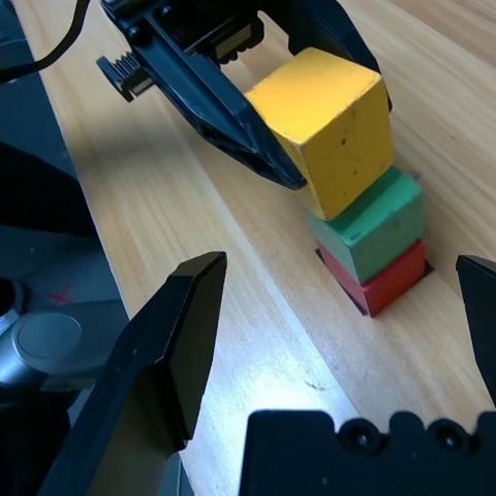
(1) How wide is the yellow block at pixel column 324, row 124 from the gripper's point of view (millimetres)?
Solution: 42
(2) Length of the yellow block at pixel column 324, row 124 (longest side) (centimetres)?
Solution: 5.9
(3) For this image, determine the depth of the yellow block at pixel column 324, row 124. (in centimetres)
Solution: 13.4
